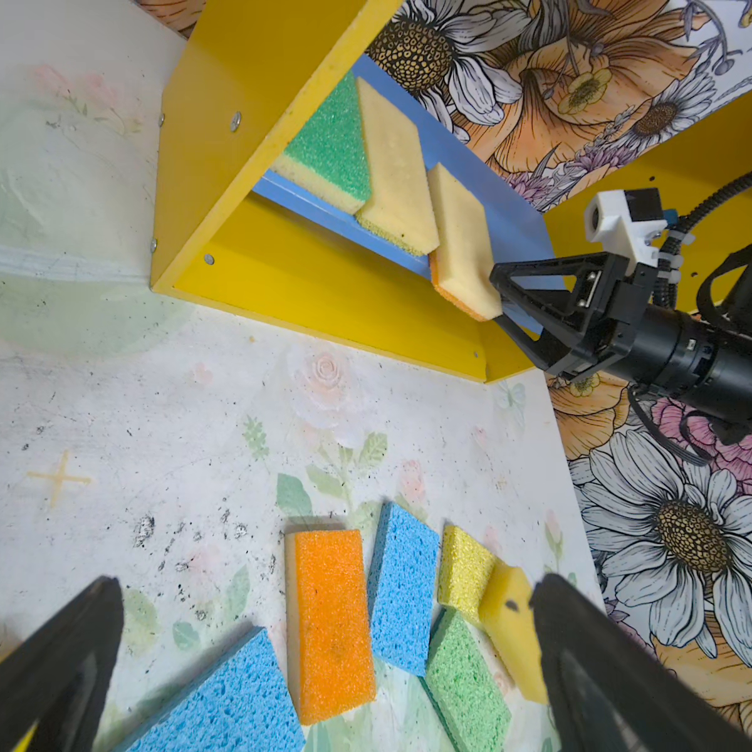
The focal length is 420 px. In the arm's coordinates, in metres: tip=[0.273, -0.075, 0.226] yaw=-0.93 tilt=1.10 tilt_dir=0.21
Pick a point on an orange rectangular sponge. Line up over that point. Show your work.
Orange rectangular sponge: at (330, 662)
Spot straight below the gripper: (86, 601)
Offset right in the picture: about 0.169 m
Offset up in the picture: about -0.040 m
Picture right, in the arm's axes = (cos(yaw), sin(yaw)) = (cos(-0.93), sin(-0.93)) = (0.598, -0.802)
Picture up, in the arm's axes = (-sin(yaw), cos(yaw)) = (0.802, 0.598)
Move = offset right * picture right + offset up * picture up = 0.169 * (0.598, -0.802) + (-0.040) * (0.802, 0.598) = (0.069, -0.159) m
New position = tip + move = (0.273, -0.075) + (0.069, -0.159) = (0.342, -0.234) m
Distance to move = sqrt(0.069^2 + (-0.159)^2) = 0.173 m
Lined up to begin with (within 0.02 m)? 0.173 >= 0.02, so no
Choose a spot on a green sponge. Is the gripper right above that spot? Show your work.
Green sponge: at (460, 685)
Spot straight below the gripper: (86, 601)
Offset right in the picture: about 0.330 m
Offset up in the picture: about -0.071 m
Picture right, in the arm's axes = (cos(yaw), sin(yaw)) = (cos(-0.93), sin(-0.93)) = (0.598, -0.802)
Picture up, in the arm's axes = (-sin(yaw), cos(yaw)) = (0.802, 0.598)
Move = offset right * picture right + offset up * picture up = 0.330 * (0.598, -0.802) + (-0.071) * (0.802, 0.598) = (0.140, -0.307) m
New position = tip + move = (0.273, -0.075) + (0.140, -0.307) = (0.413, -0.382) m
Distance to move = sqrt(0.140^2 + (-0.307)^2) = 0.337 m
Lined up (within 0.02 m)? 0.337 >= 0.02, so no
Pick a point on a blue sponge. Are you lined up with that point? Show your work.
Blue sponge: at (402, 575)
Spot straight below the gripper: (86, 601)
Offset right in the picture: about 0.259 m
Offset up in the picture: about 0.015 m
Picture right, in the arm's axes = (cos(yaw), sin(yaw)) = (cos(-0.93), sin(-0.93)) = (0.598, -0.802)
Picture up, in the arm's axes = (-sin(yaw), cos(yaw)) = (0.802, 0.598)
Move = offset right * picture right + offset up * picture up = 0.259 * (0.598, -0.802) + 0.015 * (0.802, 0.598) = (0.167, -0.199) m
New position = tip + move = (0.273, -0.075) + (0.167, -0.199) = (0.440, -0.274) m
Distance to move = sqrt(0.167^2 + (-0.199)^2) = 0.260 m
Lined up (within 0.02 m)? 0.260 >= 0.02, so no
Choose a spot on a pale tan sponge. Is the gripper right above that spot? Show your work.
Pale tan sponge: at (397, 212)
Spot straight below the gripper: (86, 601)
Offset right in the picture: about 0.105 m
Offset up in the picture: about 0.217 m
Picture right, in the arm's axes = (cos(yaw), sin(yaw)) = (cos(-0.93), sin(-0.93)) = (0.598, -0.802)
Picture up, in the arm's axes = (-sin(yaw), cos(yaw)) = (0.802, 0.598)
Move = offset right * picture right + offset up * picture up = 0.105 * (0.598, -0.802) + 0.217 * (0.802, 0.598) = (0.237, 0.046) m
New position = tip + move = (0.273, -0.075) + (0.237, 0.046) = (0.510, -0.029) m
Distance to move = sqrt(0.237^2 + 0.046^2) = 0.241 m
Lined up (within 0.02 m)? 0.241 >= 0.02, so no
